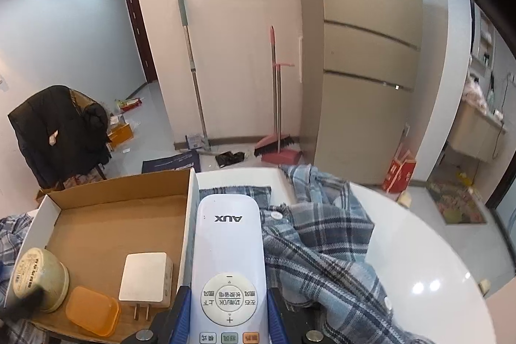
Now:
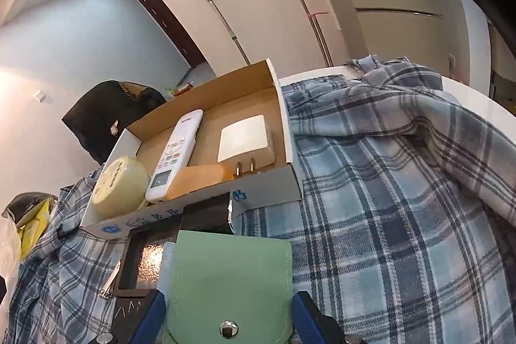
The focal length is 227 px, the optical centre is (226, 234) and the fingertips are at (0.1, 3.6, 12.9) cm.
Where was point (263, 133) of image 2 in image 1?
[161, 281]
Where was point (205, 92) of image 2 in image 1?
[127, 184]
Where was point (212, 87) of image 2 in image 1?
[134, 181]
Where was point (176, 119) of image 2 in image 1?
[97, 199]
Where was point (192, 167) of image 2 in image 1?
[94, 293]
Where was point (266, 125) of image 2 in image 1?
[167, 265]
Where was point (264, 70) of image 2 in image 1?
[185, 179]
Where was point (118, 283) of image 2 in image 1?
out of view
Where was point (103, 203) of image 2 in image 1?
[21, 300]
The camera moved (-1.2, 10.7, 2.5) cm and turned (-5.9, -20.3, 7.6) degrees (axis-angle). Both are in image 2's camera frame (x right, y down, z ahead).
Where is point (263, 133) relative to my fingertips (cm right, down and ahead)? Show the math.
Match in image 1: (161, 281)
Lens distortion: too large to triangulate
Depth ≈ 17.3 cm
Right of the camera ≈ 3.1 cm
Down from the camera ≈ -8.4 cm
From the fingertips = (right, down, depth) - fingertips = (3.1, -8.4, 17.3) - (0.1, 3.6, 12.9) = (3.0, -12.0, 4.4) cm
Between the fingers? no
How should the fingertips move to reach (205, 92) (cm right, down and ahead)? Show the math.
Match in image 1: (127, 184)
Lens distortion: too large to triangulate
Depth ≈ 25.0 cm
Right of the camera ≈ -2.7 cm
Down from the camera ≈ -18.4 cm
From the fingertips = (right, down, depth) - fingertips = (-2.7, -18.4, 25.0) - (0.1, 3.6, 12.9) = (-2.8, -22.0, 12.1) cm
Between the fingers? no
